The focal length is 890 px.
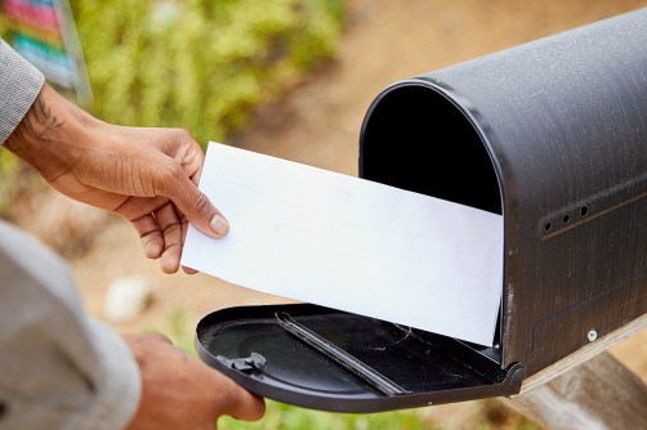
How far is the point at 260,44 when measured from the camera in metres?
5.12

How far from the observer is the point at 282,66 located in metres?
5.26

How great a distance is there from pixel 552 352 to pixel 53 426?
84cm

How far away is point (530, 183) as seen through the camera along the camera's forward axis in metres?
1.37

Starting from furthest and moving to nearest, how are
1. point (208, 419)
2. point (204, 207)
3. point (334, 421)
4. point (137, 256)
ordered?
point (137, 256) > point (334, 421) > point (204, 207) > point (208, 419)

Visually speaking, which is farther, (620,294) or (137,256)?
(137,256)

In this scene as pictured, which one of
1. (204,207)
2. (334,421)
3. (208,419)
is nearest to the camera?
(208,419)

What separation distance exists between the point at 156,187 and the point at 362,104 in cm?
325

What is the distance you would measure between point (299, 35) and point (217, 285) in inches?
70.1

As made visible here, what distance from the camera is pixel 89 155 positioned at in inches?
72.3

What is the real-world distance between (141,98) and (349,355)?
12.7 ft

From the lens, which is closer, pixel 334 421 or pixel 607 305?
pixel 607 305

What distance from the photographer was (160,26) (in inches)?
199

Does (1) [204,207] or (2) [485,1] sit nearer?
(1) [204,207]

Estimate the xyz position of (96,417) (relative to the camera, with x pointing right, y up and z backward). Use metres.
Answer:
(-0.30, -0.27, -1.19)

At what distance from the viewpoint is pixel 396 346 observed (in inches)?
63.0

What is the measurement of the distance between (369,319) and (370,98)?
3.37 m

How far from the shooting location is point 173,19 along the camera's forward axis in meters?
5.08

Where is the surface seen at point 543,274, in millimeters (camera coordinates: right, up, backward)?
(356, -97, -1445)

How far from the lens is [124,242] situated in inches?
187

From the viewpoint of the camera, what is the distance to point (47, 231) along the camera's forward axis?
194 inches

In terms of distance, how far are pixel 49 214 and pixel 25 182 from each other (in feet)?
1.48

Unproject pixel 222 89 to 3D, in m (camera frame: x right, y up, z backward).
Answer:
(-0.56, 0.70, -4.93)
